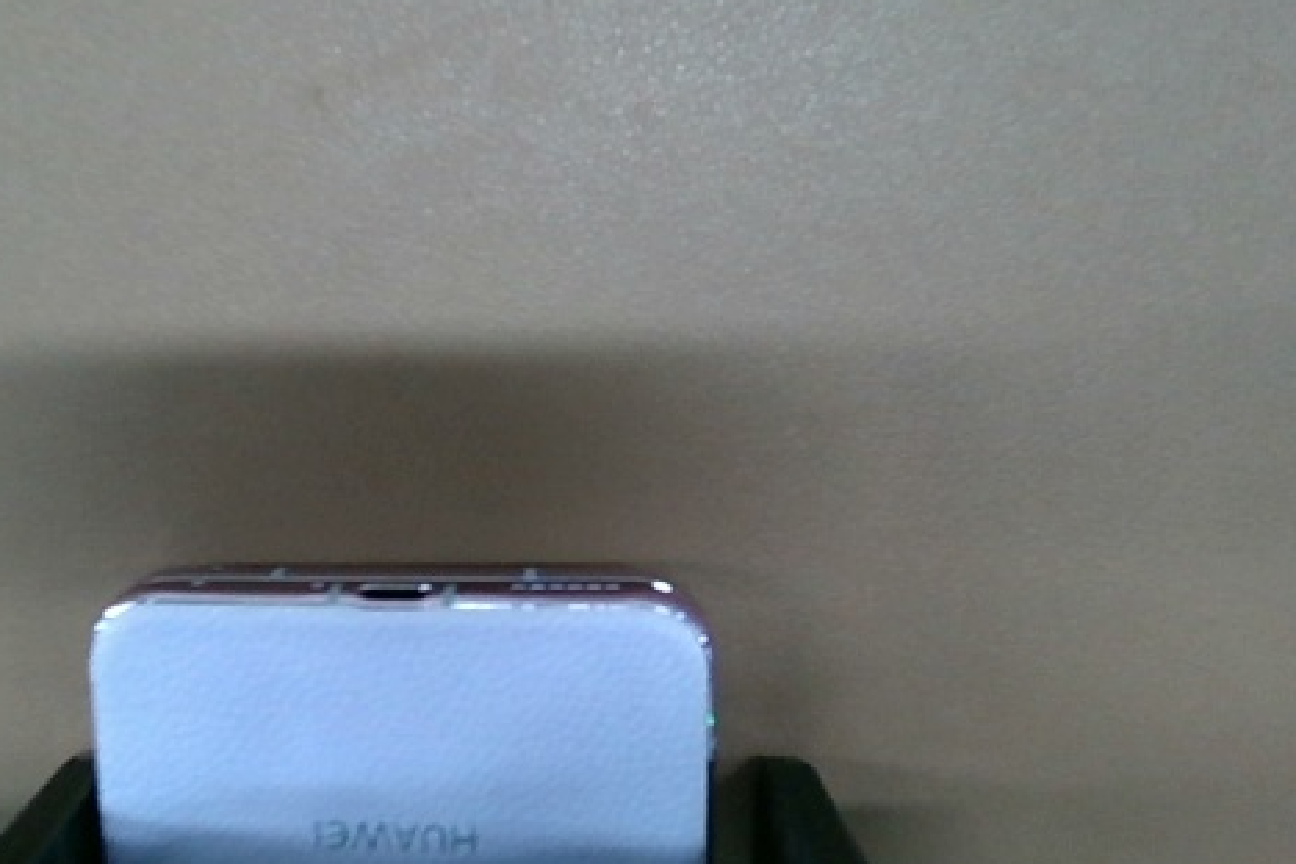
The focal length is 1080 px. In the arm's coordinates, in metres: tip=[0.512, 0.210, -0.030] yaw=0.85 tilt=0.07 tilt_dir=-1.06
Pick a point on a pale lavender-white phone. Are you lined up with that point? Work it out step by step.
Pale lavender-white phone: pixel (405, 798)
Going straight down, the gripper lands at: (442, 786)
Gap right in the image ≈ -0.001 m
Gap up in the image ≈ 0.019 m
Image right, in the arm's axes = (cos(yaw), sin(yaw)) = (cos(0.85), sin(0.85)) = (0.660, 0.751)
Image up, in the arm's axes = (-sin(yaw), cos(yaw)) = (-0.751, 0.660)
Move = gap right × image right + gap up × image up = -0.001 × (0.660, 0.751) + 0.019 × (-0.751, 0.660) = (-0.015, 0.012) m
Target = tip + move = (0.512, 0.210) + (-0.015, 0.012) = (0.497, 0.222) m
Distance to move = √((-0.015)² + 0.012²) = 0.019 m
Lined up (within 0.02 m)? 0.019 < 0.02, so yes
